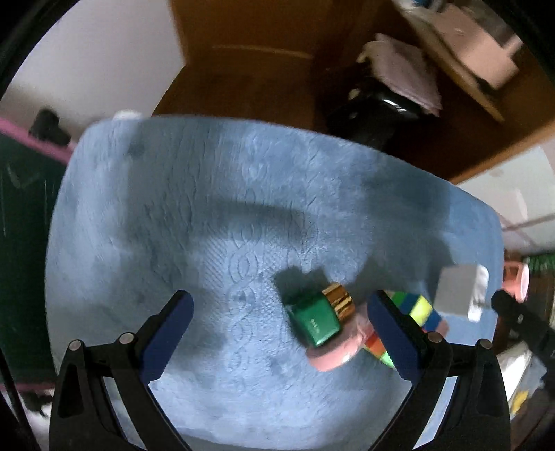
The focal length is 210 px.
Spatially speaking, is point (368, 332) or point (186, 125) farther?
point (186, 125)

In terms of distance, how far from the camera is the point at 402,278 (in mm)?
173

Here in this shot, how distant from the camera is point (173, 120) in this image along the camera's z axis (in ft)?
0.575

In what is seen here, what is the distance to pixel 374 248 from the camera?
6.86 inches

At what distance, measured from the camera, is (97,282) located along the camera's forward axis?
0.145 metres

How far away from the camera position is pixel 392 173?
18.8cm

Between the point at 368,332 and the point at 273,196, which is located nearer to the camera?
the point at 368,332

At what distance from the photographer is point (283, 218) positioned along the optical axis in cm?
17.1

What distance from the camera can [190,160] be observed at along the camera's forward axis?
171 millimetres

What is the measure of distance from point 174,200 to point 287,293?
0.121 m

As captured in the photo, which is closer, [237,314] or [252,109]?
[237,314]

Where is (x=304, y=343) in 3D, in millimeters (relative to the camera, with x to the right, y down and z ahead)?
(21, 91, 157)

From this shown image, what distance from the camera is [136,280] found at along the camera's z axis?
0.151 m

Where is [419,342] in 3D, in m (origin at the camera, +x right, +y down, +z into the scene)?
(0.055, 0.043, 0.062)

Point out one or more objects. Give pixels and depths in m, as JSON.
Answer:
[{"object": "gold metallic cap", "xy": [339, 301], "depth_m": 0.138}, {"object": "multicoloured puzzle cube", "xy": [421, 308], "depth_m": 0.119}, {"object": "white plug-in power adapter", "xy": [457, 291], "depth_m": 0.144}, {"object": "plush blue embossed mat", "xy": [215, 215], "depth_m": 0.166}]

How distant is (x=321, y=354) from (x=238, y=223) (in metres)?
0.114

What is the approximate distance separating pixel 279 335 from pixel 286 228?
87mm

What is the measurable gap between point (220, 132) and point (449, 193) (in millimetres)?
264
